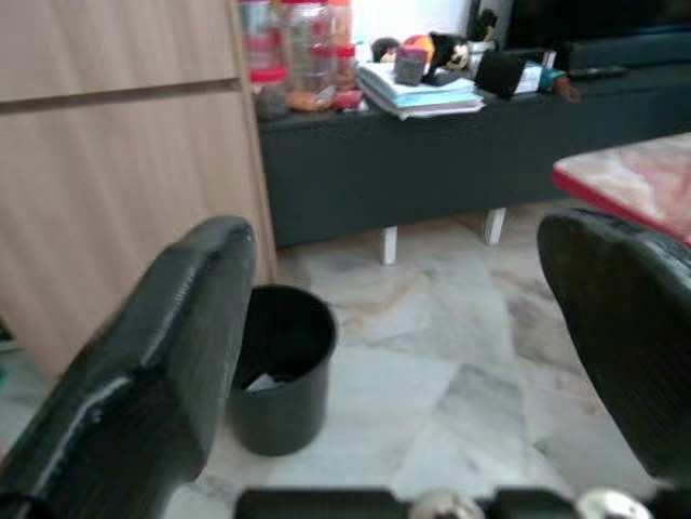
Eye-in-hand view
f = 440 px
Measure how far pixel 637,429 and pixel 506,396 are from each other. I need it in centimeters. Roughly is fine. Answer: around 110 centimeters
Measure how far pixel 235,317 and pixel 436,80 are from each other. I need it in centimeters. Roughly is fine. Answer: around 114 centimeters
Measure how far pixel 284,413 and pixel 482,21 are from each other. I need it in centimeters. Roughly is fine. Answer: around 133 centimeters
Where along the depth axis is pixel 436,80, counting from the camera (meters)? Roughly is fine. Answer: around 1.10 meters
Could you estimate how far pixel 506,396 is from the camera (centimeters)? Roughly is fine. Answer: around 107 centimeters
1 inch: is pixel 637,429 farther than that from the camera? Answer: yes
